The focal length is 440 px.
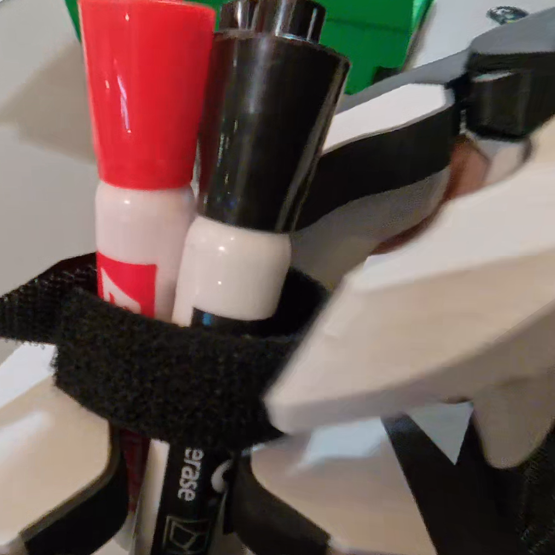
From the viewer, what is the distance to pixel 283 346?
2.64 inches

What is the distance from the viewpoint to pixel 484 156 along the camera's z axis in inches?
5.79

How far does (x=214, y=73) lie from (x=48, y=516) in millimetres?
68

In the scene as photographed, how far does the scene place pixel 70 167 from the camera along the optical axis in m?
0.31

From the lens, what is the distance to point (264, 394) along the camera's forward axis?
6.6cm

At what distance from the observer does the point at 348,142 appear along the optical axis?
0.392 ft

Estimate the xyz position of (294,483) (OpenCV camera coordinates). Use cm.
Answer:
(0.2, 3.4, 7.1)

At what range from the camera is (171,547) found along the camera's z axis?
0.250 ft

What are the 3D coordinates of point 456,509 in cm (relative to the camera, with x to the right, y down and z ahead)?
(2.7, 3.6, 7.2)

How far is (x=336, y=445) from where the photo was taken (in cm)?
8.0

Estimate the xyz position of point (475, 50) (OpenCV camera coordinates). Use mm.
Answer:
(48, -57, 138)

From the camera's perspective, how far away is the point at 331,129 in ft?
0.42

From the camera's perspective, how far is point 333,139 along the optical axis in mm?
123
